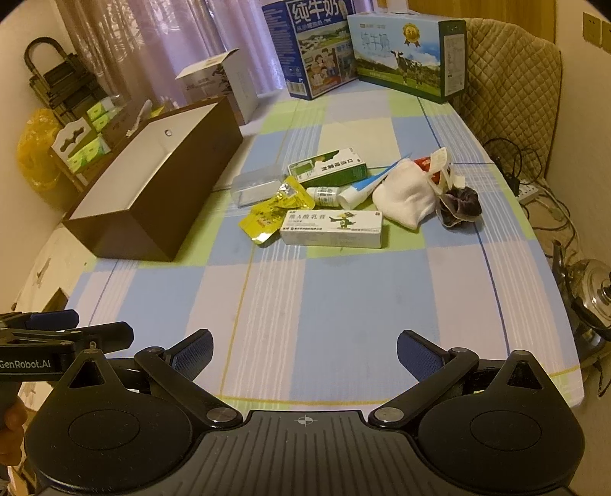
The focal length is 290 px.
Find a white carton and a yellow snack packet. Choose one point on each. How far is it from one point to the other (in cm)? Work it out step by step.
White carton: pixel (310, 228), depth: about 34.8 cm
Yellow snack packet: pixel (266, 218), depth: about 39.5 cm
Offset in the image plane: about 6.4 cm
Depth offset = 39.5 - 34.8 = 4.7 cm
Total distance = sqrt(offset in the image plane^2 + depth offset^2) = sqrt(6.4^2 + 4.7^2) = 7.9 cm
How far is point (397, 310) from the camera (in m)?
0.286
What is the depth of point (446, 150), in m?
0.338
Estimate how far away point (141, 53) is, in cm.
120.6
